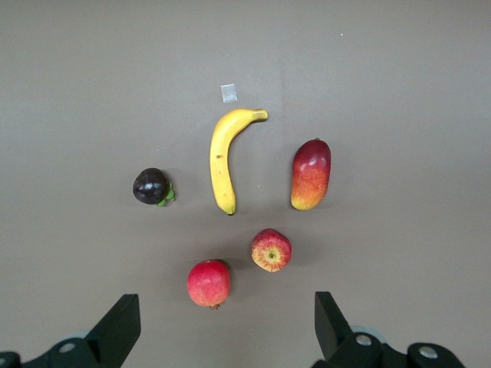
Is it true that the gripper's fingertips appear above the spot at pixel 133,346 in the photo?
Yes.
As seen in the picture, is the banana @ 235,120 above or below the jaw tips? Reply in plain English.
The banana @ 235,120 appears above the jaw tips in the picture.
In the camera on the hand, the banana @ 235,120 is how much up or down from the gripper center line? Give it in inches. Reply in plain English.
The up/down offset of the banana @ 235,120 from the tool axis, in the gripper frame, is 5.6 in up.
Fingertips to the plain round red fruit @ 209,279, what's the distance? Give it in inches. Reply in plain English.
Right now, the plain round red fruit @ 209,279 is 14.0 in from the gripper tips.
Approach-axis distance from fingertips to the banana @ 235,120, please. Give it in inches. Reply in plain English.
Counting only the direction the gripper points, the banana @ 235,120 is ahead of the jaw tips by 13.4 in.
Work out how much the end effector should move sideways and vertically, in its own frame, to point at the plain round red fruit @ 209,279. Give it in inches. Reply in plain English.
The sideways and vertical offset from the gripper's axis to the plain round red fruit @ 209,279 is 2.2 in left and 4.8 in down.
